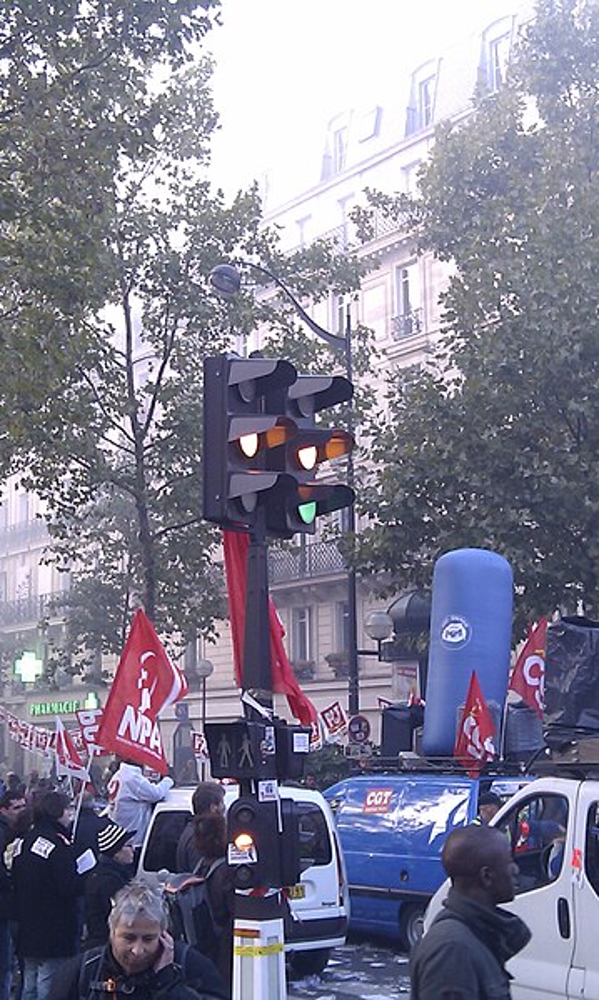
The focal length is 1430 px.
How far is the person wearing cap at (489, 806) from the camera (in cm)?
1244.1
